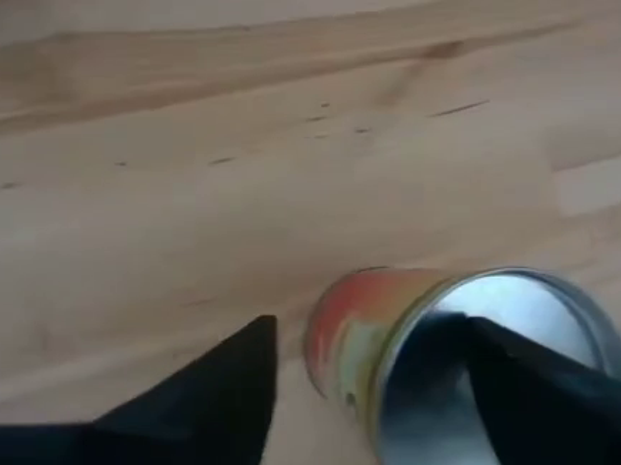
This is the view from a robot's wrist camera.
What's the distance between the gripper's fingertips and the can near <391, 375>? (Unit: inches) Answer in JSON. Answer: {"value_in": 0.5}
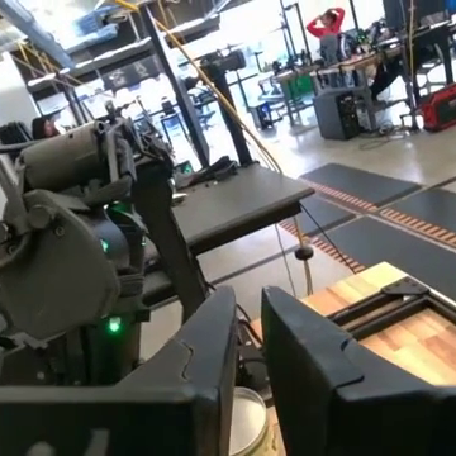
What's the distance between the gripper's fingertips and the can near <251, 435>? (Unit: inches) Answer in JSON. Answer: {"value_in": 9.7}
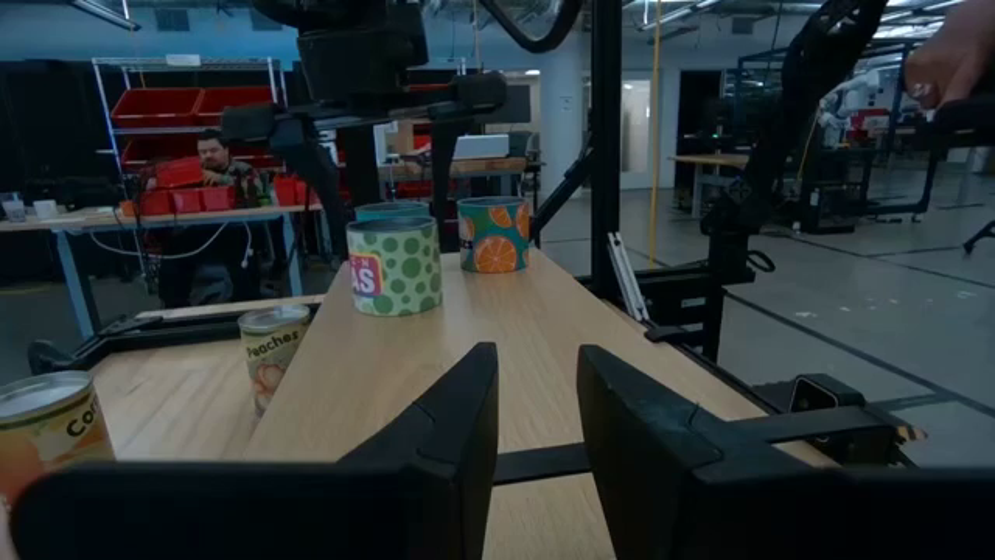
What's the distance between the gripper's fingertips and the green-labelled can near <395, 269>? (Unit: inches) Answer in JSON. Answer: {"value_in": 9.8}
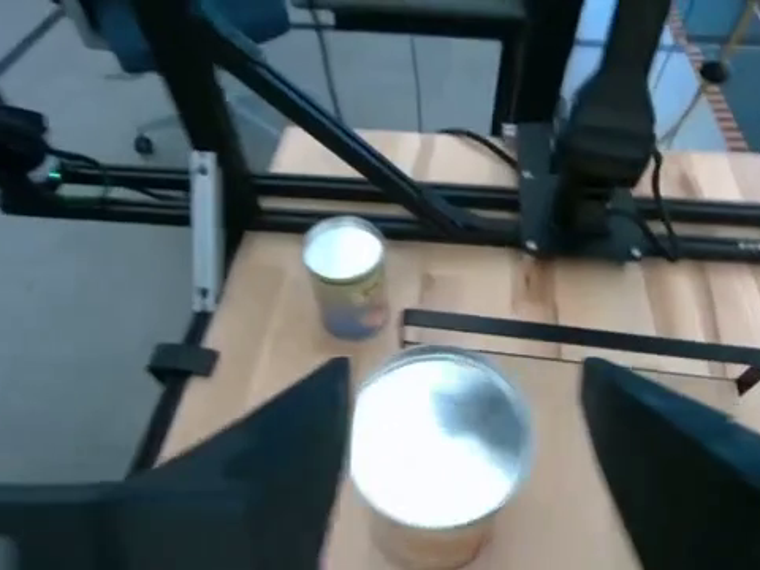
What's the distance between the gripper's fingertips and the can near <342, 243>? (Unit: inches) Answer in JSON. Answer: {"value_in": 13.3}
